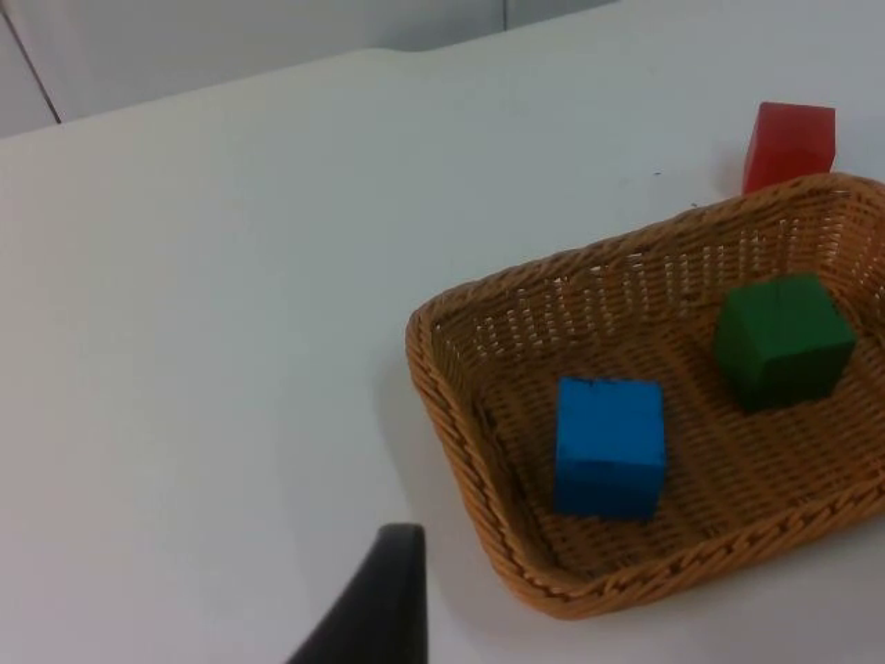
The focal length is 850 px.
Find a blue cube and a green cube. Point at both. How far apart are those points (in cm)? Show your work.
Blue cube: at (610, 446), depth ~ 39.2 cm
Green cube: at (783, 340), depth ~ 42.6 cm
Difference in the image plane ~ 10.4 cm
Depth difference = 42.6 - 39.2 = 3.4 cm
Straight-line distance = sqrt(difference in the image plane**2 + depth difference**2) = sqrt(10.4**2 + 3.4**2) = 10.9 cm
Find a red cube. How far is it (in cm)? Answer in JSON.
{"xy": [790, 144], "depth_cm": 54.4}
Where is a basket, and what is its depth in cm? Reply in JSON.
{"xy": [457, 414], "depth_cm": 40.8}
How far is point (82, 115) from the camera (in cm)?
69.9
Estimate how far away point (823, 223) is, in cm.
49.9
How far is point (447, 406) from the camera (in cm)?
41.3
